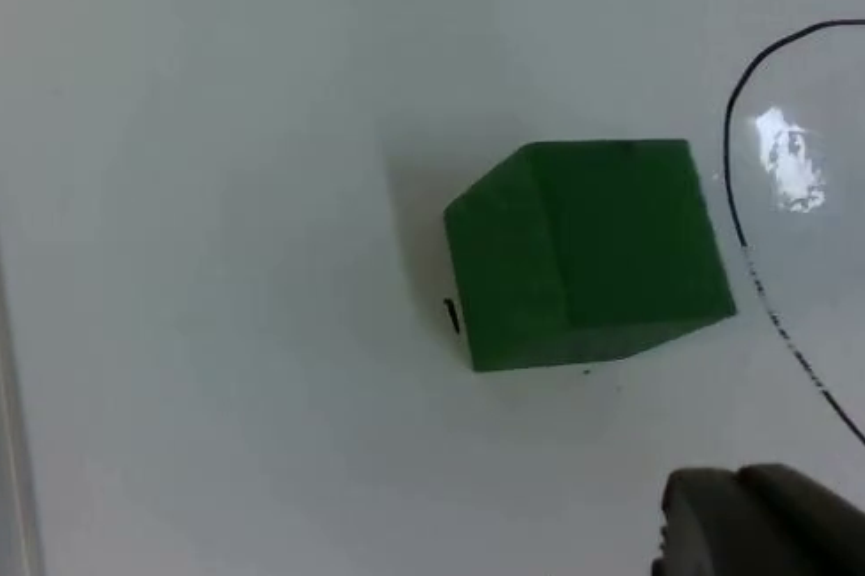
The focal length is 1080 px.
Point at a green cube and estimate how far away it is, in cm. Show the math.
Pixel: (587, 261)
Endpoints: (456, 275), (710, 223)
Size in the image = √((710 - 456)² + (275 - 223)²) = 259 px
Physical size ≈ 6.8 cm
Depth = focal length × physical size / size in the image = 1080 × 6.8 / 259 = 28.4 cm
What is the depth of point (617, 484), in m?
0.31
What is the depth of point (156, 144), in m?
0.29
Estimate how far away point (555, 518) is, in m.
0.30
